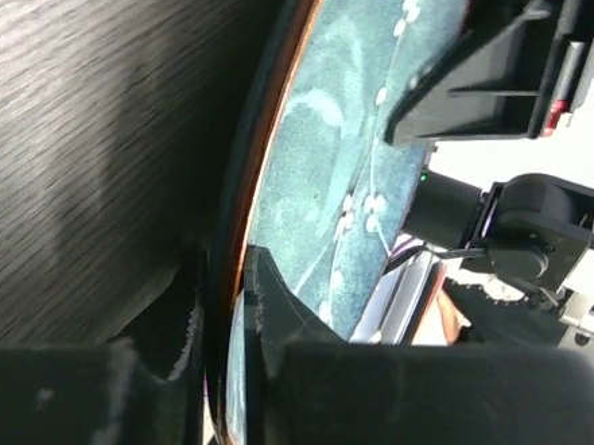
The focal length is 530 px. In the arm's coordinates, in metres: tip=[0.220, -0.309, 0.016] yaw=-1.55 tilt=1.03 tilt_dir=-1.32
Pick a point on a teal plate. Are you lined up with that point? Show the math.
Teal plate: at (317, 192)
Going straight down, the gripper lands at: (201, 242)
Error right in the image ~ 0.053 m
Error up in the image ~ -0.013 m (measured parallel to the ground, though from here the point appears above the landing spot)
Image right, in the arm's axes = (cos(yaw), sin(yaw)) = (cos(-1.55), sin(-1.55)) = (0.021, -1.000)
Image up, in the arm's axes = (-sin(yaw), cos(yaw)) = (1.000, 0.021)
Move = error right * image right + error up * image up = 0.053 * (0.021, -1.000) + (-0.013) * (1.000, 0.021) = (-0.012, -0.053) m
Target = tip + move = (0.220, -0.309) + (-0.012, -0.053) = (0.208, -0.362) m
Length of the move = sqrt((-0.012)**2 + (-0.053)**2) = 0.054 m
Lined up (within 0.02 m)? 0.054 >= 0.02, so no
